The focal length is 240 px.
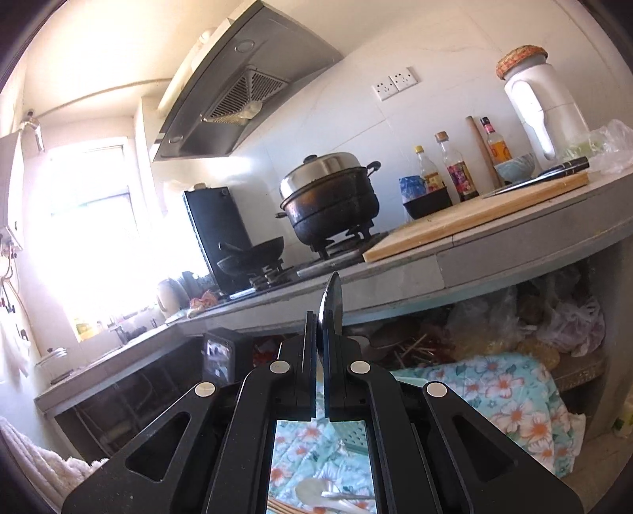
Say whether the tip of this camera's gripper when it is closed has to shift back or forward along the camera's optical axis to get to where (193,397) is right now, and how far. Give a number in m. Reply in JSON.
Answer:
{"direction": "back", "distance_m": 0.070}

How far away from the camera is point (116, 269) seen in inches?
51.42

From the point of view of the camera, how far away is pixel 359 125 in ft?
2.861

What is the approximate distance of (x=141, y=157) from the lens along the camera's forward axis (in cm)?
138.3

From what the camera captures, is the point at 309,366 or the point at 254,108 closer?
the point at 309,366

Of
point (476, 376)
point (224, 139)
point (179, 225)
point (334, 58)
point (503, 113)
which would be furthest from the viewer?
point (179, 225)

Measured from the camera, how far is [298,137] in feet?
3.400

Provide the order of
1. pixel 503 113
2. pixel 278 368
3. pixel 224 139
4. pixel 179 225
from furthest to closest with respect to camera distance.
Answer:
pixel 179 225 → pixel 224 139 → pixel 503 113 → pixel 278 368

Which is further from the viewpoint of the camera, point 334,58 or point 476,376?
point 334,58

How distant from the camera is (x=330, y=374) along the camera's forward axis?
0.078 metres

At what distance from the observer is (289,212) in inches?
27.38

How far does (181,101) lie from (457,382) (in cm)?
121.1

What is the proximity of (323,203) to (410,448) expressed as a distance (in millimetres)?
606

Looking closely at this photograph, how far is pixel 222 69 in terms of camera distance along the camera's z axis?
616 millimetres

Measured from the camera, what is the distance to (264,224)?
1.304 m

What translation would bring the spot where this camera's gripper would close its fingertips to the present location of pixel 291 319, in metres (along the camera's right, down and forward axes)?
(-0.073, 0.097, 0.404)

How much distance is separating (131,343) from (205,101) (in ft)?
3.843

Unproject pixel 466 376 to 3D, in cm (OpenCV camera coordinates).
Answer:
(28.2, 23.1, 38.0)

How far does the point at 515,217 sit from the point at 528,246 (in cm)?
4.6

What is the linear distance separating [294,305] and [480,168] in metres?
0.753

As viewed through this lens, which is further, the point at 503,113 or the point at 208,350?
the point at 503,113

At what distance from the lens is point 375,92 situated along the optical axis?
0.787 metres

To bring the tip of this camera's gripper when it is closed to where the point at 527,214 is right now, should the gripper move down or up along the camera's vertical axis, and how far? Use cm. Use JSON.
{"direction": "up", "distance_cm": 10.0}

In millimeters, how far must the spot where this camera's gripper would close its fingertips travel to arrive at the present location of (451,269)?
273

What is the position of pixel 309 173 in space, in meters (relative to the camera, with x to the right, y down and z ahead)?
(-0.037, -0.229, 0.616)

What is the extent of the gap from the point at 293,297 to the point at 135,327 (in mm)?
1429

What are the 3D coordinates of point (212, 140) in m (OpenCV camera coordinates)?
(-0.586, -0.630, 1.078)
